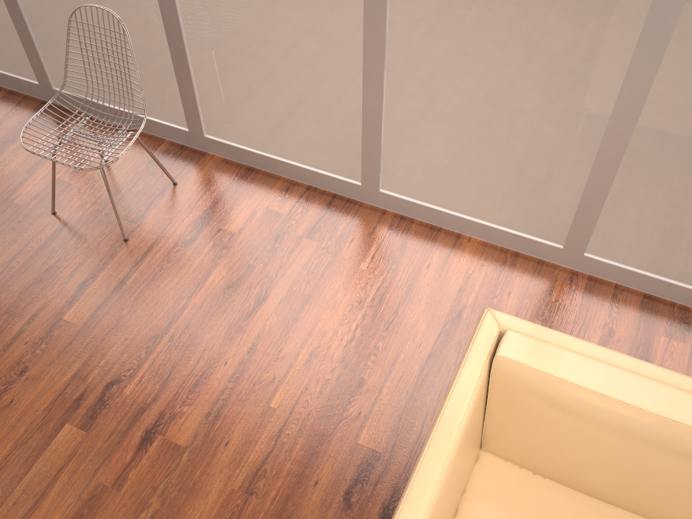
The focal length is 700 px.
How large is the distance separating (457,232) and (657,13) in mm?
1388

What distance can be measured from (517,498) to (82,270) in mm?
2269

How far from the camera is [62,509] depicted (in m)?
2.56

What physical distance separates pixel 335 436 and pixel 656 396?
50.0 inches

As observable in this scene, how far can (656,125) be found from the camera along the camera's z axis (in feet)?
8.65

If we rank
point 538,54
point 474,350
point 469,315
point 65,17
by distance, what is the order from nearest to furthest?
point 474,350
point 538,54
point 469,315
point 65,17

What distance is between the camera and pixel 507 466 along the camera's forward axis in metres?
2.25

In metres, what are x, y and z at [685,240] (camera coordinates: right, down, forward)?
(1.41, -0.08, 2.93)

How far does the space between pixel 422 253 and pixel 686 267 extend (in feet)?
3.81

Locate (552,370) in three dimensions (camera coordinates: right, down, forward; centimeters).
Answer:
(59, 32, 198)

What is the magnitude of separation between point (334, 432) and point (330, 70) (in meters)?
1.56

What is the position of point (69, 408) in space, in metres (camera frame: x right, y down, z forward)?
(-1.15, 0.62, 2.85)

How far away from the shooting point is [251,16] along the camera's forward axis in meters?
3.10

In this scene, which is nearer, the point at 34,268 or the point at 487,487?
the point at 487,487

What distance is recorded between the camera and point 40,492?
8.55ft

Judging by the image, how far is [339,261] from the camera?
11.0 ft

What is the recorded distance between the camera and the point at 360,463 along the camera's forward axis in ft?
8.79

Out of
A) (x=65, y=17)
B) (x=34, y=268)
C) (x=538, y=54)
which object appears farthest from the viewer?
(x=65, y=17)

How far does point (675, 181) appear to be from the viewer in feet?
9.05

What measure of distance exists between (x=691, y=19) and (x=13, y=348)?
9.61ft

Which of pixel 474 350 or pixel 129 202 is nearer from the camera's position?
pixel 474 350

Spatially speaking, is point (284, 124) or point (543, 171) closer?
point (543, 171)

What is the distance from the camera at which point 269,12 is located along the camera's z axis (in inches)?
120
